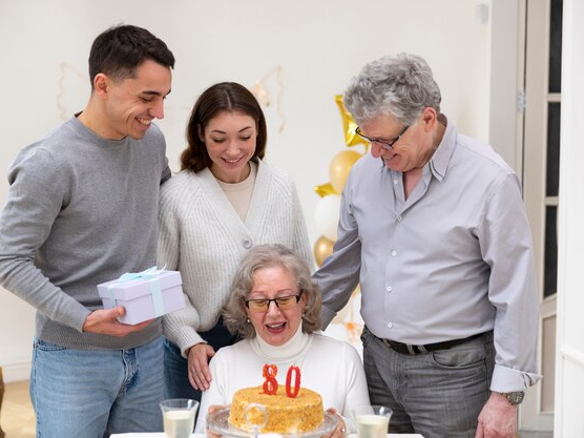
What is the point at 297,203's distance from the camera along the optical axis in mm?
2549

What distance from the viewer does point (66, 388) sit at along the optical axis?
215 cm

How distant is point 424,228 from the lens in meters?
2.10

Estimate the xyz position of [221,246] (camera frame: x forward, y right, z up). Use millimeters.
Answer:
(2367, -197, -76)

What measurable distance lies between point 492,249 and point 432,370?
0.35 metres

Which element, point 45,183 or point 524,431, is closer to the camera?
point 45,183

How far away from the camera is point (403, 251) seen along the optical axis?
2.14 meters

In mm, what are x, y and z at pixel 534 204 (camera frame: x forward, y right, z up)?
(4468, 1269, 77)

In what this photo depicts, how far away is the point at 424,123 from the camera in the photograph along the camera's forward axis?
80.9 inches

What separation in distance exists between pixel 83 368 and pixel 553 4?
3212 mm

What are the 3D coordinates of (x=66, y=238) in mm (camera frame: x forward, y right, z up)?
(2116, -560, -50)

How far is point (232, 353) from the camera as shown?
2.32 m

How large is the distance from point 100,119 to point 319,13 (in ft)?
12.7

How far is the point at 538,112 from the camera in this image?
4386 mm

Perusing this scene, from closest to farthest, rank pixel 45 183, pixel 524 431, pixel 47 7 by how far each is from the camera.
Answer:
1. pixel 45 183
2. pixel 524 431
3. pixel 47 7

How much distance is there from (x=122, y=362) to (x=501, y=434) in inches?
38.3

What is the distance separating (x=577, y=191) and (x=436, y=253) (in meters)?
0.55

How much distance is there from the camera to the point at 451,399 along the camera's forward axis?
6.98 ft

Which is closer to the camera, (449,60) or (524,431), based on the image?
(524,431)

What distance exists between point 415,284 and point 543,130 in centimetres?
257

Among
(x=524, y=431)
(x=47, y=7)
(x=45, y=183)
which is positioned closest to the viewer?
(x=45, y=183)

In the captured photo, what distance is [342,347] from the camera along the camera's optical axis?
232cm
